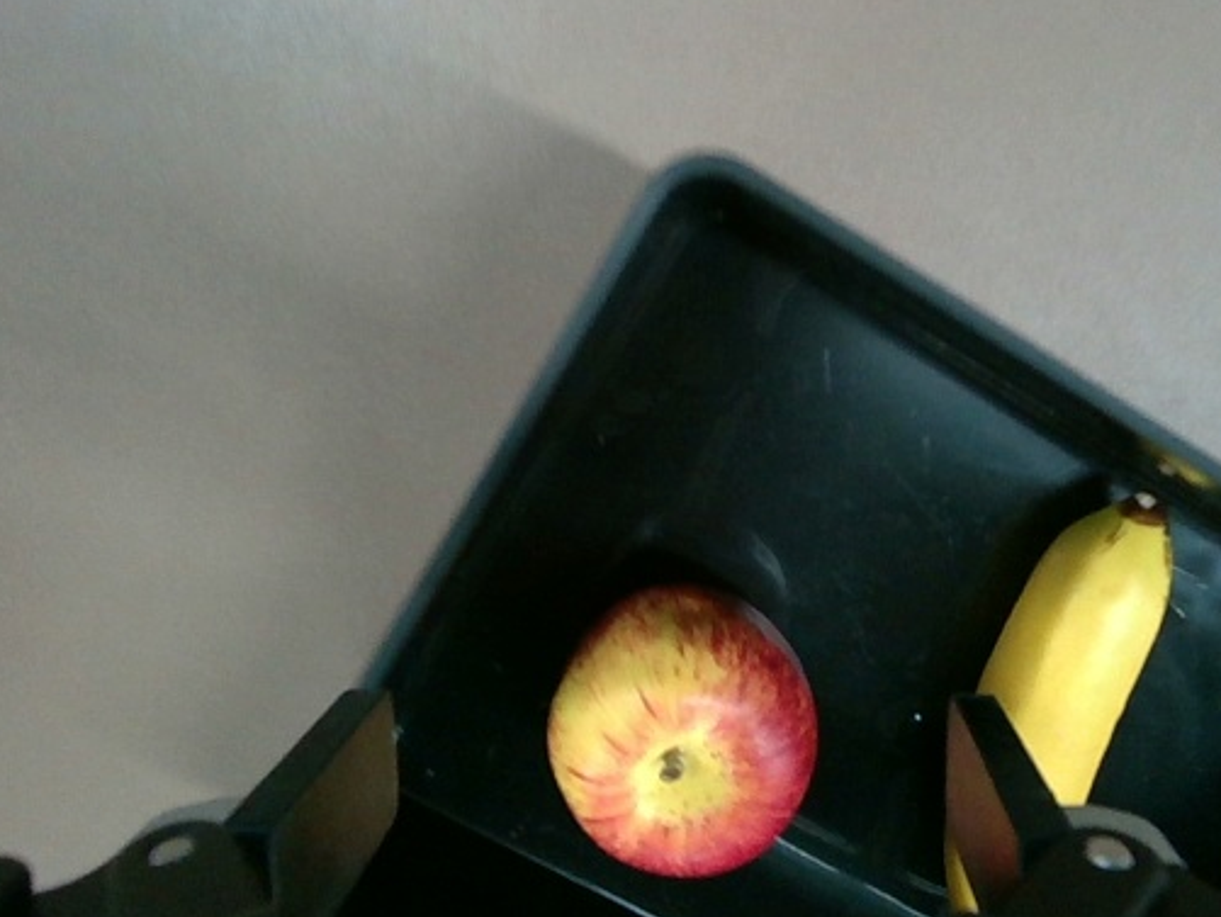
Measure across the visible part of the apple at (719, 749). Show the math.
True size ≈ 7.2 cm
Endpoints: (564, 672), (806, 792)
Size in the image = √((806 − 564)² + (792 − 672)²) = 270 px
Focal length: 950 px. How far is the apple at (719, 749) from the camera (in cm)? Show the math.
Distance from the camera = focal length × true size / size in the image = 950 × 7.2 / 270 = 25.3 cm
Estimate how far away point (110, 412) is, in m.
0.290
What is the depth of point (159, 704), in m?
0.309
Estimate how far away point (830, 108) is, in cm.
27.6
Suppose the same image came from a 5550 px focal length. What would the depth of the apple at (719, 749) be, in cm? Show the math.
Distance from the camera = focal length × true size / size in the image = 5550 × 7.2 / 270 = 148.0 cm
